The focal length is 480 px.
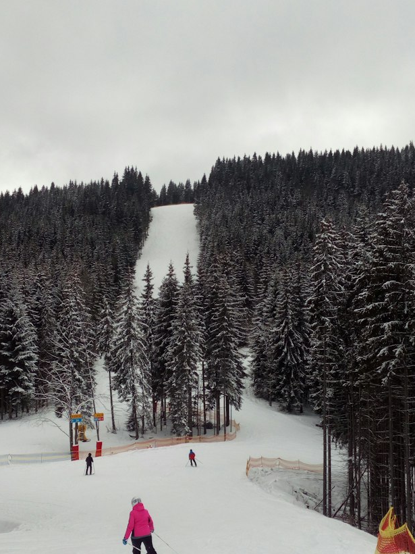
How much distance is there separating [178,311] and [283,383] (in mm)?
16945

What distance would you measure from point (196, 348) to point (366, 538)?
109ft

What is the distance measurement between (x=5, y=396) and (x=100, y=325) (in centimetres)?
1876

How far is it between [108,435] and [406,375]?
114ft

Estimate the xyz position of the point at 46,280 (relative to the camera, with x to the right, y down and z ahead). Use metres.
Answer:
(-24.54, 0.67, 72.15)

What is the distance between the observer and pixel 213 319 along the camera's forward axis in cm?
4897

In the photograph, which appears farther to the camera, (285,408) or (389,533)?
(285,408)

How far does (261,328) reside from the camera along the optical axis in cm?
6702

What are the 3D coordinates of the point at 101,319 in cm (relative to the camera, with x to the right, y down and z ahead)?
(-1495, 604, 6692)

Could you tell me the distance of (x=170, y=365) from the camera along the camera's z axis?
4728 centimetres

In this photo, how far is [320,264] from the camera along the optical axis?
27555mm

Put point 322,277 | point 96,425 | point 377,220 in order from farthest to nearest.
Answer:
point 96,425 → point 322,277 → point 377,220

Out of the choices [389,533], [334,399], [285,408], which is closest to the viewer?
[389,533]

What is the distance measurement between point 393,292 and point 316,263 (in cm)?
669

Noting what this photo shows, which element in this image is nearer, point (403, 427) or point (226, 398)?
point (403, 427)

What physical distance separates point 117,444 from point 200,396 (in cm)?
945

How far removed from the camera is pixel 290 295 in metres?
55.8

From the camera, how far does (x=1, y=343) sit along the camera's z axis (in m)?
52.2

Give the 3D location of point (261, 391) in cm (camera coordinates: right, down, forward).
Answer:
(701, 1508, 6271)

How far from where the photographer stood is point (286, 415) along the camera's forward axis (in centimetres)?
5448

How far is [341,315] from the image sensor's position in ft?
94.2

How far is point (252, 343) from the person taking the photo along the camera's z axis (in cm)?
7338
